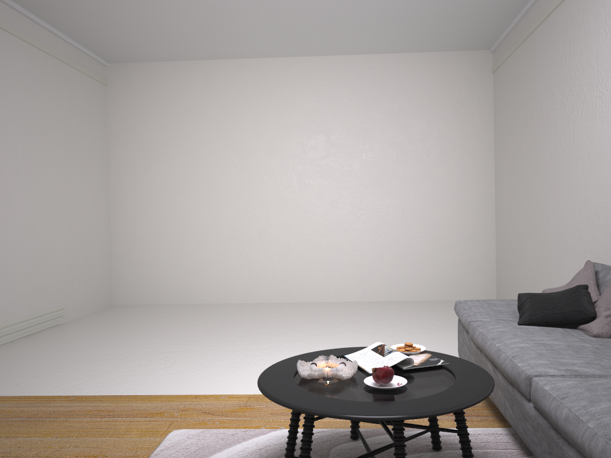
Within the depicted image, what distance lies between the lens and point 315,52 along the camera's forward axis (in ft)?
22.1

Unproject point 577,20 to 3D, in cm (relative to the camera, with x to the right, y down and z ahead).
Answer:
(220, -168, 420)

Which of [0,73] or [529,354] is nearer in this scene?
[529,354]

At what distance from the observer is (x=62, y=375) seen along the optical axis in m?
3.90

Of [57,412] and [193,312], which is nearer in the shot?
[57,412]

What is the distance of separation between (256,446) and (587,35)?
382cm

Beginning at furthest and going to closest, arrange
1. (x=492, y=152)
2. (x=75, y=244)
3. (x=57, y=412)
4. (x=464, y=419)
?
(x=492, y=152), (x=75, y=244), (x=57, y=412), (x=464, y=419)

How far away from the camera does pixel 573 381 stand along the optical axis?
1991 millimetres

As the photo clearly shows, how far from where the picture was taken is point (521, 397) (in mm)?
2235

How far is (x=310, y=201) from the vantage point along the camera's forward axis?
6.94m

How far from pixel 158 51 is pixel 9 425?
4967 mm

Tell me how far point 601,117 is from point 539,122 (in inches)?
51.0

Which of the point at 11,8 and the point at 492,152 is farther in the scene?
the point at 492,152

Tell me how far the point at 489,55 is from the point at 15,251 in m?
5.88

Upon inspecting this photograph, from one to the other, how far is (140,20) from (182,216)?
8.19ft

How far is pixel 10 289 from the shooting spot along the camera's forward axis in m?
5.09

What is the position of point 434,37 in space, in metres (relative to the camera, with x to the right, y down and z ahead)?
(1.53, -2.27, 6.24)

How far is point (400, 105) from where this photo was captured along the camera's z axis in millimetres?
6820

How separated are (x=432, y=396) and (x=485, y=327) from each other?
1276mm

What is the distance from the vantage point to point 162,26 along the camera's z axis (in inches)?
229

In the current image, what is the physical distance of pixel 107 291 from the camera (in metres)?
7.05

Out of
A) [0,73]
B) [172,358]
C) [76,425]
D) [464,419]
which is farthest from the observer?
[0,73]

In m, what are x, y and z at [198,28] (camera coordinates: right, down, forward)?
(-1.17, -2.20, 5.87)
